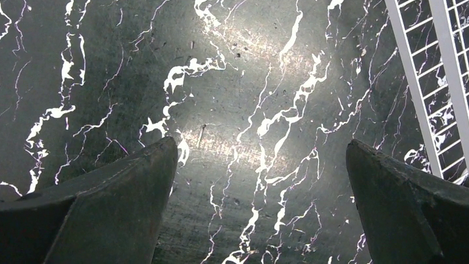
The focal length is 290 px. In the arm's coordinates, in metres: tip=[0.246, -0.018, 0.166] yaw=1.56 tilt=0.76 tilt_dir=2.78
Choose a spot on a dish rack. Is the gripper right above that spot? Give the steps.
Dish rack: at (466, 38)
Going straight down, the gripper lands at: (216, 101)
Error right in the image ≈ 0.337 m
Error up in the image ≈ 0.072 m
Image right, in the arm's axes = (cos(yaw), sin(yaw)) = (cos(1.56), sin(1.56)) = (0.011, 1.000)
Image up, in the arm's axes = (-sin(yaw), cos(yaw)) = (-1.000, 0.011)
Move = error right × image right + error up × image up = 0.337 × (0.011, 1.000) + 0.072 × (-1.000, 0.011) = (-0.068, 0.338) m
New position = tip + move = (0.246, -0.018) + (-0.068, 0.338) = (0.178, 0.320) m
Distance to move = √((-0.068)² + 0.338²) = 0.345 m
Lined up (within 0.02 m)? 0.345 ≥ 0.02, so no
